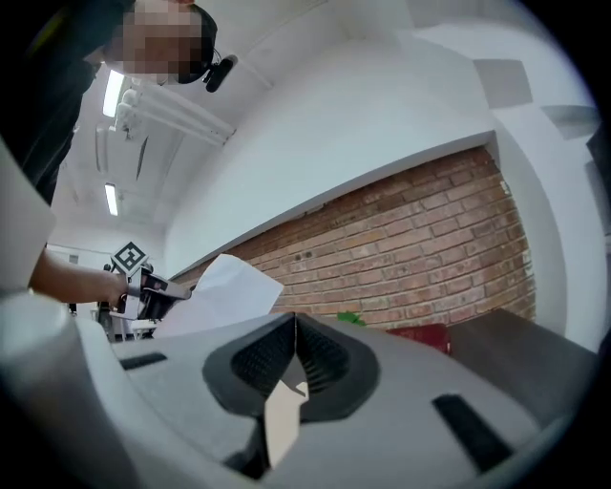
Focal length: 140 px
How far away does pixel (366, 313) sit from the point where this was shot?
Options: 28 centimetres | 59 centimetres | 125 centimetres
59 centimetres
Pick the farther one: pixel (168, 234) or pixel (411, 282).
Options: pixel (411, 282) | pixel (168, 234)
pixel (168, 234)
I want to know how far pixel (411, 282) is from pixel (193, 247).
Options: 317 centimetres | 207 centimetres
207 centimetres
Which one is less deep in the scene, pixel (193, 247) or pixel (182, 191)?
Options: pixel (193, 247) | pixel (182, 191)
pixel (193, 247)
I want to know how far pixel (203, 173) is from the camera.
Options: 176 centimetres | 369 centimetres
176 centimetres
